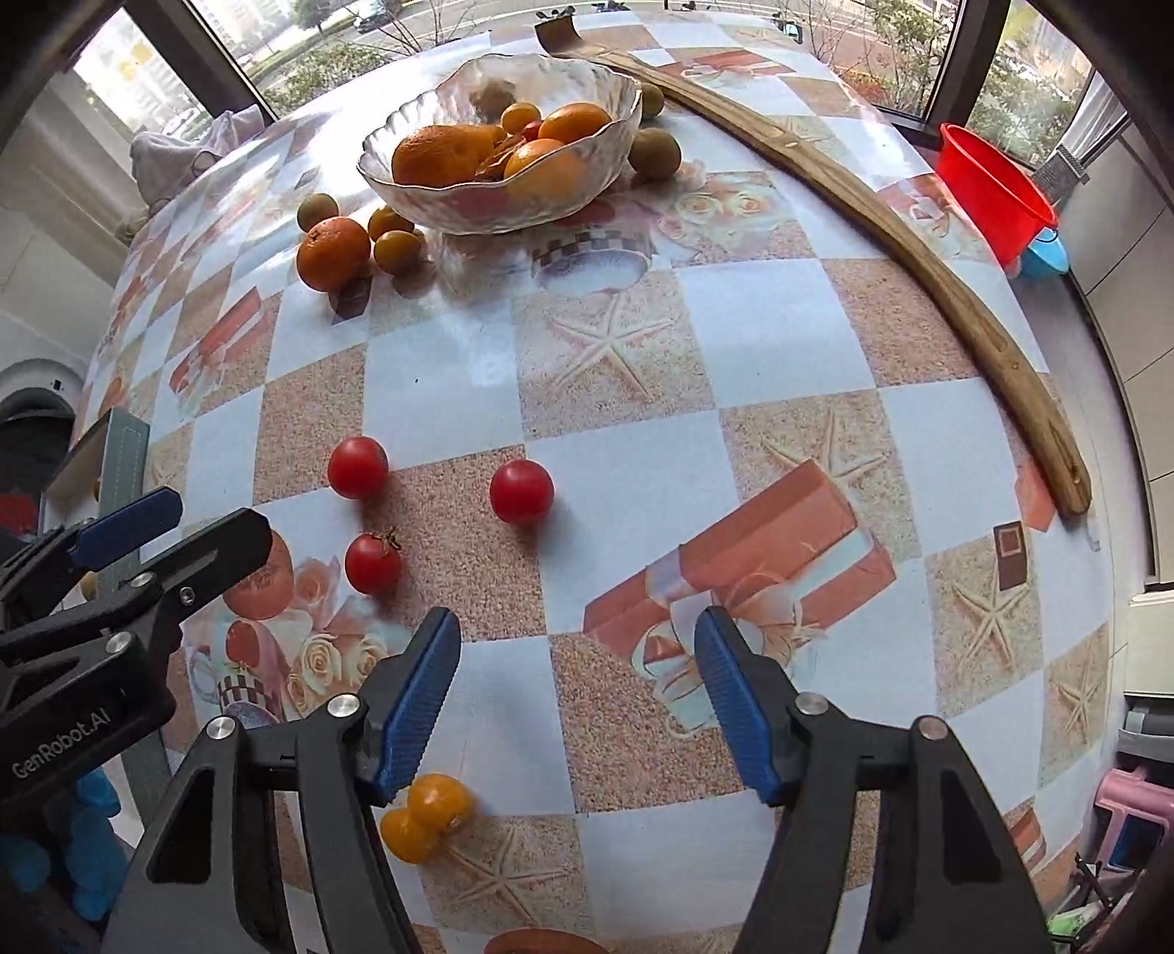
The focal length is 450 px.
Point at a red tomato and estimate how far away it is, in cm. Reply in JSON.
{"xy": [519, 488], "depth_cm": 13.1}
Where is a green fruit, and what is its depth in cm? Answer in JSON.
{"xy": [315, 207], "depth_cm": 18.2}
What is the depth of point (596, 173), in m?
0.140
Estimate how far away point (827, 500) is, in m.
0.133
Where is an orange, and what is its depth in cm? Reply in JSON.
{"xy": [336, 249], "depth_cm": 16.1}
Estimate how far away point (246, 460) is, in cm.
17.3
